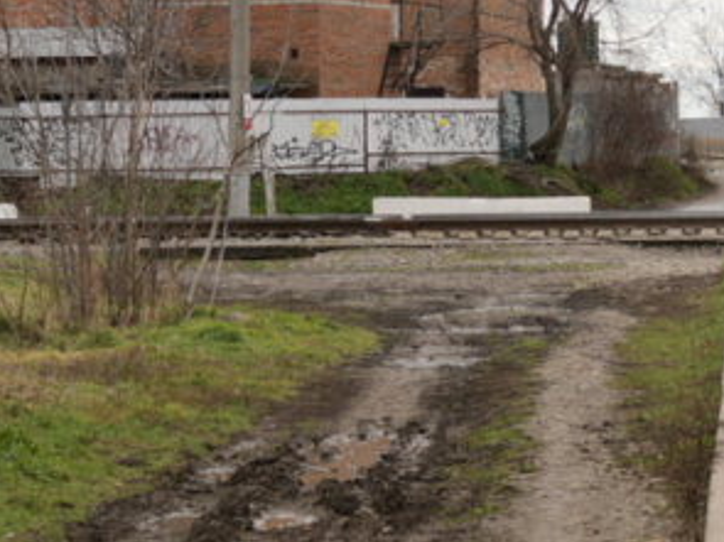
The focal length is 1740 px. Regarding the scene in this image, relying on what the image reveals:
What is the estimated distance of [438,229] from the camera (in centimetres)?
3000

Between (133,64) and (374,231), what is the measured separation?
14.1 metres

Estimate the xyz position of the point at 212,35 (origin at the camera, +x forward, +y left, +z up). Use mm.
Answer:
(39250, 3406, 5360)

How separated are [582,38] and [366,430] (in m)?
36.7

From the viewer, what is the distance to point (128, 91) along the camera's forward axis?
1600cm

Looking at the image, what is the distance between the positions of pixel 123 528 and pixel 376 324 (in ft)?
31.7

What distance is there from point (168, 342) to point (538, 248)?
41.3 ft

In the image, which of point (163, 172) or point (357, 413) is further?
point (163, 172)

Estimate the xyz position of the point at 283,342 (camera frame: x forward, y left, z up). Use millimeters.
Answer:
(16051, 727, -655)

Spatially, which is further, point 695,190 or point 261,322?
point 695,190

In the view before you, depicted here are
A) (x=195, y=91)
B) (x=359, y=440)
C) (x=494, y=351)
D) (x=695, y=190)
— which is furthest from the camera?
(x=695, y=190)

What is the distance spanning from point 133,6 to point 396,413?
19.7ft

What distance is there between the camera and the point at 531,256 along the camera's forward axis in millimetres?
25984

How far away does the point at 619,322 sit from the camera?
18431 mm

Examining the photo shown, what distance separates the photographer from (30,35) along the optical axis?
1803 centimetres

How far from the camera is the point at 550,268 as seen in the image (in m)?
24.1

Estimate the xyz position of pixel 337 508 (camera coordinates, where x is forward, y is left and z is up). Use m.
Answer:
(9.57, 0.14, -1.30)

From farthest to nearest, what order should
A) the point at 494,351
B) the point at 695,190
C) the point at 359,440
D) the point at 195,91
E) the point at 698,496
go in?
the point at 695,190 → the point at 195,91 → the point at 494,351 → the point at 359,440 → the point at 698,496

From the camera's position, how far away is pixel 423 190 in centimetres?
4058

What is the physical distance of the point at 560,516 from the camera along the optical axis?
9133mm

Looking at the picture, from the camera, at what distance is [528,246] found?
27.2 metres

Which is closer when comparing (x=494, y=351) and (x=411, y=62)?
(x=494, y=351)

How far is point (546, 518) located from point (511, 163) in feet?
115
